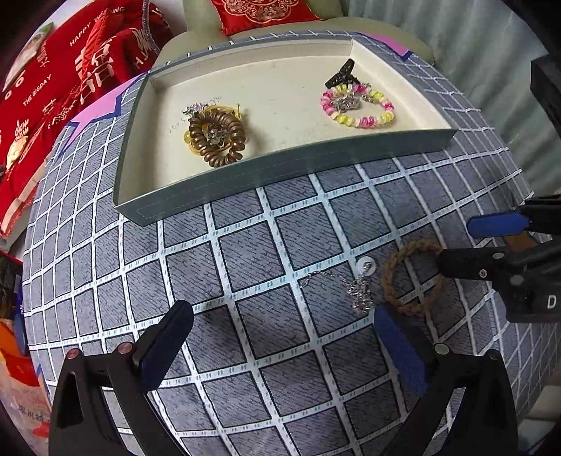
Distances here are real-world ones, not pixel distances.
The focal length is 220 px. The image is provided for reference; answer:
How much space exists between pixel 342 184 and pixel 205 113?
12.6 centimetres

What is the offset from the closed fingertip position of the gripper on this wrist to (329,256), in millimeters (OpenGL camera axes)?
(29, 25, -1)

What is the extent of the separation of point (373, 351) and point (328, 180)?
120 millimetres

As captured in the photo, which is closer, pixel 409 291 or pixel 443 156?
pixel 409 291

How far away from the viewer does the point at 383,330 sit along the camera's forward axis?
0.10m

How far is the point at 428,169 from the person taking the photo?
156 millimetres

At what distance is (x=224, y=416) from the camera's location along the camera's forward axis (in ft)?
0.32

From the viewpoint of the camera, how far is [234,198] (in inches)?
5.75

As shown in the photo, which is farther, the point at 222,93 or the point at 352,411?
the point at 222,93

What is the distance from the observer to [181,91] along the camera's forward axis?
193 mm

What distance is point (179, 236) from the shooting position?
0.14 metres

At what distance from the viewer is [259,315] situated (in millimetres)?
121

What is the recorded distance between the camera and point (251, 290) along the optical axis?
126 millimetres

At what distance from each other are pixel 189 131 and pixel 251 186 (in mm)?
71

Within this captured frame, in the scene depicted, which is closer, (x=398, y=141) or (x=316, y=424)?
(x=316, y=424)

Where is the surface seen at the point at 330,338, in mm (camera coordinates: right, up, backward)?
(28, -58, -116)

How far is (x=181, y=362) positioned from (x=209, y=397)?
0.03m

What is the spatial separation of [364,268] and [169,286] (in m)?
0.13

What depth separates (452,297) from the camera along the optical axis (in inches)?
4.72

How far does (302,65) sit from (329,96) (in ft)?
0.30

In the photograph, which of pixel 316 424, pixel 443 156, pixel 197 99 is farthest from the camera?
pixel 197 99

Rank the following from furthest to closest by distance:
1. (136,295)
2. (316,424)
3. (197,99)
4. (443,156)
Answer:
(197,99)
(443,156)
(136,295)
(316,424)

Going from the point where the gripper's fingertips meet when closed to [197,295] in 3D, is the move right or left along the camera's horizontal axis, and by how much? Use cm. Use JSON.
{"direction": "left", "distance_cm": 5.3}

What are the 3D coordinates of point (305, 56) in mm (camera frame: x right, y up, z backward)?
(30, 251, -216)

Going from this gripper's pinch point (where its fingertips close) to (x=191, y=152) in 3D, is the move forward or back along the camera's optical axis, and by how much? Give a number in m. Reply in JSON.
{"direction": "forward", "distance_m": 0.026}

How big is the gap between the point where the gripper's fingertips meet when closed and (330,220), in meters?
0.06

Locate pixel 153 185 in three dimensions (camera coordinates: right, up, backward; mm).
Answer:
(-105, 44, -149)
